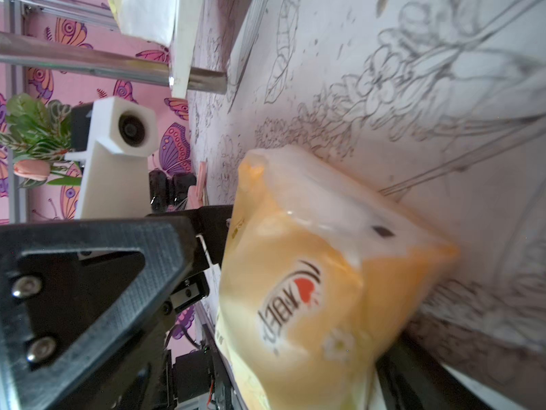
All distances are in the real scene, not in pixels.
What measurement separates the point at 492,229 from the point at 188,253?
87 millimetres

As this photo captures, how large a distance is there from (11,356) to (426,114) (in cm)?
14.9

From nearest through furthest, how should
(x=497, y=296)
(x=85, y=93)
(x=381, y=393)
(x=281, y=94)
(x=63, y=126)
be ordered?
(x=497, y=296) < (x=381, y=393) < (x=281, y=94) < (x=63, y=126) < (x=85, y=93)

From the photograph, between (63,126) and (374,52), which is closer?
(374,52)

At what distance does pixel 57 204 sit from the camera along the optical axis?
1.905 feet

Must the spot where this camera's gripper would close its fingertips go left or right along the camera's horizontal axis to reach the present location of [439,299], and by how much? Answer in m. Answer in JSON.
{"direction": "right", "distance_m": 0.055}

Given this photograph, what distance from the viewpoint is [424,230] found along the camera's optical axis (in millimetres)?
76

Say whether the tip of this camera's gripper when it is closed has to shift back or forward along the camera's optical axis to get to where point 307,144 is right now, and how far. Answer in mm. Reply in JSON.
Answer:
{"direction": "forward", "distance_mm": 45}

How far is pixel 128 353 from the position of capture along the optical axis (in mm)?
74

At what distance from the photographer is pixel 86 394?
0.061 m

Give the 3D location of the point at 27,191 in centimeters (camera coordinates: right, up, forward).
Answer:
(-59.4, 3.0, 54.4)

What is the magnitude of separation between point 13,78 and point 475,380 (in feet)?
2.897

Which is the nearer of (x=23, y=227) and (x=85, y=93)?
(x=23, y=227)

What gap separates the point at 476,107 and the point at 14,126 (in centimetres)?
61.5

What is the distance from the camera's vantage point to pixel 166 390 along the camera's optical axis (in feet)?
1.172

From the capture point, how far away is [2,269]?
0.070m

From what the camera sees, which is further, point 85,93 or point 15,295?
point 85,93

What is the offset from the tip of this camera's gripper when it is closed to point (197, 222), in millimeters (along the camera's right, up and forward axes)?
(-59, 37, 85)

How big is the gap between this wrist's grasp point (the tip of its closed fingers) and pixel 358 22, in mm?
131

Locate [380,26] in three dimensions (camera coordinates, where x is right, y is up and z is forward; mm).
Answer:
(43, 67, 93)

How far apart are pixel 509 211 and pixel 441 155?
0.075ft

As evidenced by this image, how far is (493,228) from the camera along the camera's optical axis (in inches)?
2.49

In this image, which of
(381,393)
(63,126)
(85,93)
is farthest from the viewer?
(85,93)

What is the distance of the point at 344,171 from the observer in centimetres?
11.4

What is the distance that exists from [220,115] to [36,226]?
0.948 ft

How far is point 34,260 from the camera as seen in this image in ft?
0.247

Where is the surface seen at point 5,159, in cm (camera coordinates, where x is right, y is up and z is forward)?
(-64.2, 10.2, 53.8)
